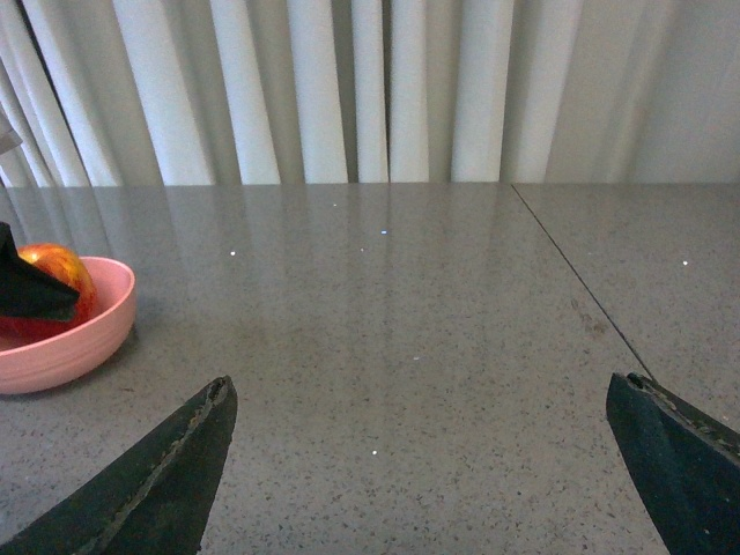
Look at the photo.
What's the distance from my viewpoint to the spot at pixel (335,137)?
702 mm
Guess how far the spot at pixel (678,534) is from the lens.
81 mm
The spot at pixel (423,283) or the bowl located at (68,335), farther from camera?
the spot at pixel (423,283)
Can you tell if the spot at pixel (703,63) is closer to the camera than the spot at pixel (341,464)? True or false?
false
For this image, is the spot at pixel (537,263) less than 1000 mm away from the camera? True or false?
true
